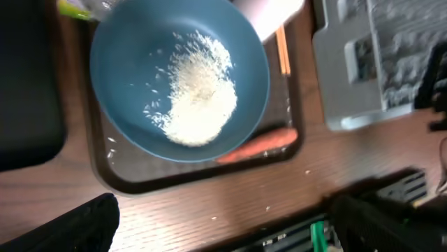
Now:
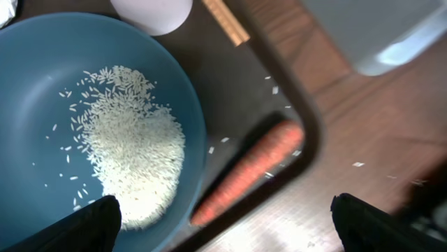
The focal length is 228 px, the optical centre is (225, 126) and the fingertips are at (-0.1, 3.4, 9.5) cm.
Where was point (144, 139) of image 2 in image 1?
[214, 93]
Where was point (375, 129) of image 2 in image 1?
[322, 157]
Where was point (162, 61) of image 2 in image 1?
[254, 58]
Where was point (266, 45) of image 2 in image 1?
[297, 82]
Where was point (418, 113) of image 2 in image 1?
[342, 159]
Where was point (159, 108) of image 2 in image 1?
[228, 80]
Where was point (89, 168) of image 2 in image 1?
[167, 90]
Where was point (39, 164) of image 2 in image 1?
[138, 66]
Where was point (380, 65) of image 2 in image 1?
[339, 125]
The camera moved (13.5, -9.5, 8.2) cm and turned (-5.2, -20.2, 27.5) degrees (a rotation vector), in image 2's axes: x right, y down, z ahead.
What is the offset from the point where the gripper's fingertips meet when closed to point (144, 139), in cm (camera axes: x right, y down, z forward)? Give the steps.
In image 1: (214, 93)
Lens distortion: small
With the camera's turn undone = (214, 93) rotated by (5.2, 20.2, -27.5) degrees = (274, 60)
Parallax in x = 274 - 144 = 130 px
Pixels from centre = 274 - 225 = 49 px
Depth = (focal length · move right - pixels from centre · move ahead) / parallax = (228 · 13.5 - 49 · 8.2) / 130 = (3078 - 401.8) / 130 = 2676.2 / 130 = 20.6 cm
Right of the camera = (x - centre x) · depth / focal length = (144 - 225) · 20.6 / 228 = -7.3 cm
Down from the camera = (y - centre y) · depth / focal length = (139 - 126) · 20.6 / 228 = 1.2 cm
Offset = (right, down, depth) - fingertips = (-7.3, 1.2, 20.6) - (-0.1, 3.4, 9.5) = (-7.2, -2.2, 11.1) cm
Between the fingers? no
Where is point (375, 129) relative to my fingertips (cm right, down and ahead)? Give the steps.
In image 1: (322, 157)
Lens distortion: small
With the camera's turn undone = (322, 157) rotated by (5.2, 20.2, -27.5) degrees = (436, 59)
Parallax in y = 59 - 129 = -70 px
Pixels from centre = 59 - 126 = -67 px
Depth = (focal length · move down - pixels from centre · move ahead) / parallax = (228 · (-9.5) - (-67) · 8.2) / (-70) = (-2166 - (-549.4)) / (-70) = -1616.6 / (-70) = 23.1 cm
Right of the camera ≈ 15.4 cm
Down from the camera ≈ 0.3 cm
Offset = (right, down, depth) - fingertips = (15.4, 0.3, 23.1) - (-0.1, 3.4, 9.5) = (15.5, -3.1, 13.6) cm
Between the fingers? no
